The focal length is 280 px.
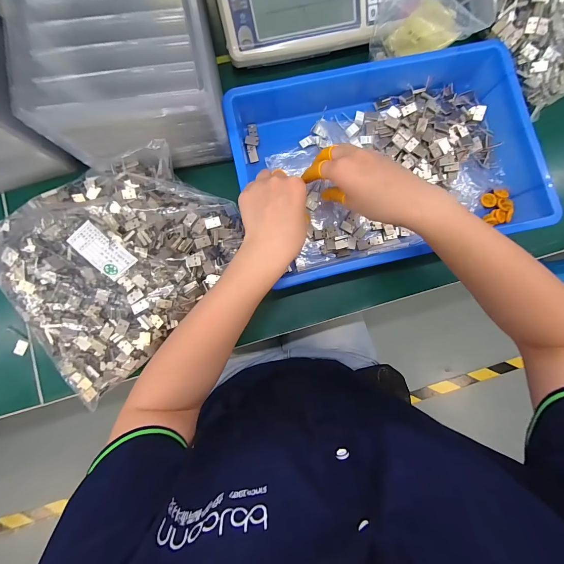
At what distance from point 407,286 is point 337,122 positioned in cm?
24.4

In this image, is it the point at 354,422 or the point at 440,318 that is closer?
the point at 354,422

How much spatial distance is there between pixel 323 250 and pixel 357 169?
12.9cm

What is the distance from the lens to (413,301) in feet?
3.739

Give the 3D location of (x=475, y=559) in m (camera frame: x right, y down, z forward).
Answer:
(0.110, 0.154, 0.167)

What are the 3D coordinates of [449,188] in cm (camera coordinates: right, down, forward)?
(23.3, -13.1, 37.0)

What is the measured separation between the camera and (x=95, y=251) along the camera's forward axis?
0.310 meters

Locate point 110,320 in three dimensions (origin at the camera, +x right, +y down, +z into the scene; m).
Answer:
(-0.194, 0.041, 0.341)

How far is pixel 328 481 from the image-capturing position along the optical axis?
0.702 ft

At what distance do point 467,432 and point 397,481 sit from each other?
3.532 feet

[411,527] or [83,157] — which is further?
[83,157]

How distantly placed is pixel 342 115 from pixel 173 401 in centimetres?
40.4

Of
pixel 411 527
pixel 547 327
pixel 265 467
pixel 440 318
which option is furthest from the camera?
pixel 440 318

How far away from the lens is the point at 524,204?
346mm

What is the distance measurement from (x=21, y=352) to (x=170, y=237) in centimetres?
24.1

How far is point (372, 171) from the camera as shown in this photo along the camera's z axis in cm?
25.7

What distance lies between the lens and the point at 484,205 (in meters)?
0.372

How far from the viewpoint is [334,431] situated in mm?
265

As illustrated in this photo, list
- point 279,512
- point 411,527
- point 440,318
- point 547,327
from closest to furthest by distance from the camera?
point 411,527 → point 279,512 → point 547,327 → point 440,318

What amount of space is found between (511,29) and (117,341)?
64.2 cm

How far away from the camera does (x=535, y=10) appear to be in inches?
12.86

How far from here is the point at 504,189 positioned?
0.366m

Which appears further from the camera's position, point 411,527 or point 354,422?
point 354,422
